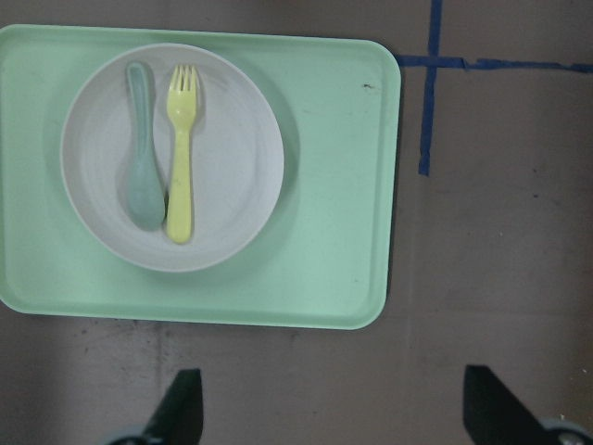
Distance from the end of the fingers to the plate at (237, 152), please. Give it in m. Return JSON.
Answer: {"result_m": 0.281}
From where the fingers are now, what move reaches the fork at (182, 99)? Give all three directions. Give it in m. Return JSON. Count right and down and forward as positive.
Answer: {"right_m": -0.117, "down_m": -0.147, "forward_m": 0.236}
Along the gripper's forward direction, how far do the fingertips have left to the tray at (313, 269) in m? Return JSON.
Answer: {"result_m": 0.254}
